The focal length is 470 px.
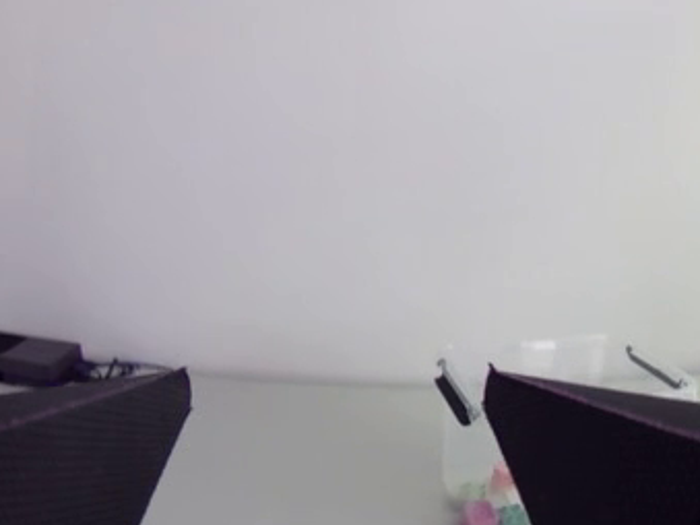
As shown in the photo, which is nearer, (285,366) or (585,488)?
(585,488)

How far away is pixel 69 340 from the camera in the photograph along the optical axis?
818 mm

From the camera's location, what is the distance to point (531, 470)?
81 mm

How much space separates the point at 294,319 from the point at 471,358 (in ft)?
1.144

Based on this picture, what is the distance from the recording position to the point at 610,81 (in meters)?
0.709

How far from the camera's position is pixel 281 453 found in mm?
599

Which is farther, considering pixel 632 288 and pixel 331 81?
pixel 632 288

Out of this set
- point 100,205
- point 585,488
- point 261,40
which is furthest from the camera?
point 100,205

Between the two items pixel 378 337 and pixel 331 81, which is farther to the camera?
pixel 378 337

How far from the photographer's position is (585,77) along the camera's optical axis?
2.328ft

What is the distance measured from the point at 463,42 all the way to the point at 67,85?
71.7cm

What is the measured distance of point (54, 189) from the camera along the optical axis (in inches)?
29.74

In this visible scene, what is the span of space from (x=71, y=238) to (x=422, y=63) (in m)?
0.708

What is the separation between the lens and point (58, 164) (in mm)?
745

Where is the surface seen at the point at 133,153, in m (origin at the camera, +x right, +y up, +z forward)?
(-0.378, 0.190, 0.742)

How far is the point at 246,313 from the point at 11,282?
531 mm

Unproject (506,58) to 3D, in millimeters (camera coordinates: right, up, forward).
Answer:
(267, 342, 707)

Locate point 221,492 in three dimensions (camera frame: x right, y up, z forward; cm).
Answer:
(-15.4, -28.0, 50.5)

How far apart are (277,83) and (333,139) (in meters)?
0.131

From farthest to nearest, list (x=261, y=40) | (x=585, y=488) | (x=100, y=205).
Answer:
1. (x=100, y=205)
2. (x=261, y=40)
3. (x=585, y=488)

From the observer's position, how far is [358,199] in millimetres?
757

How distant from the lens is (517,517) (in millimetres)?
436

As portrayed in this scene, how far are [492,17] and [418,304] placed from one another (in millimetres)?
512
